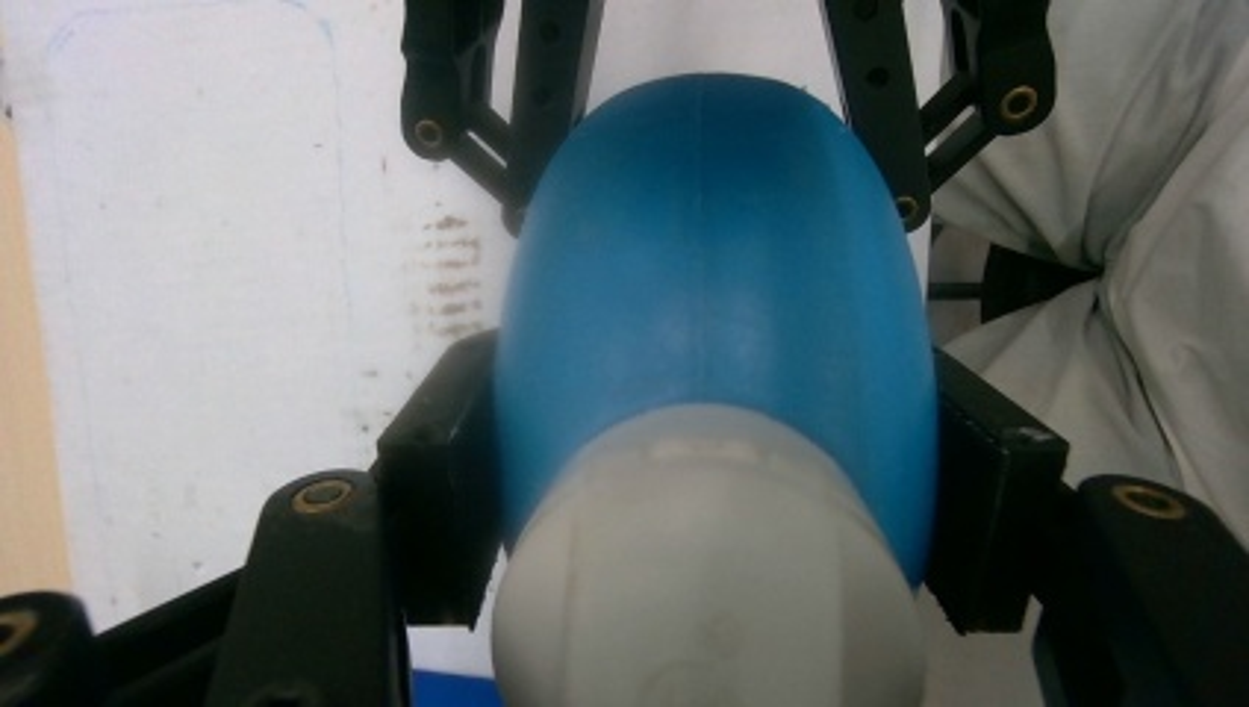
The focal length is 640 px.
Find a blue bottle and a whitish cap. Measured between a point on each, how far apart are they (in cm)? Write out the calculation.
Blue bottle: at (714, 278), depth ~ 7.0 cm
Whitish cap: at (708, 587), depth ~ 5.5 cm
Difference across the image ~ 2.9 cm
Depth difference = 7.0 - 5.5 = 1.5 cm
Total distance = sqrt(difference across the image**2 + depth difference**2) = sqrt(2.9**2 + 1.5**2) = 3.3 cm
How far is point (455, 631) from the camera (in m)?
0.366
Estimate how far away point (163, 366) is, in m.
0.374
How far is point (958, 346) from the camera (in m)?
0.481
